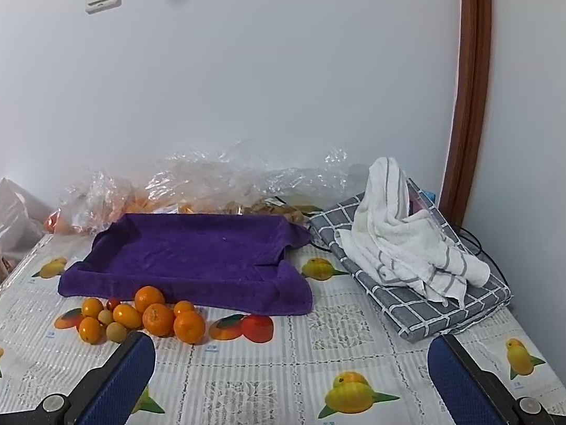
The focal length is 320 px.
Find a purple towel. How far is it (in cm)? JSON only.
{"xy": [208, 260], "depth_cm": 52.0}
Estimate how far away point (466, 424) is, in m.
0.074
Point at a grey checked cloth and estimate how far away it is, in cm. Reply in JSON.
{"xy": [420, 319], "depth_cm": 37.3}
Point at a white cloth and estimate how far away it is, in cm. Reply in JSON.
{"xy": [402, 248], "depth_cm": 44.1}
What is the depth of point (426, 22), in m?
0.526
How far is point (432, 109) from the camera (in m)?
0.631
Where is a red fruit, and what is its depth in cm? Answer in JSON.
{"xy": [257, 329], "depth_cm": 39.9}
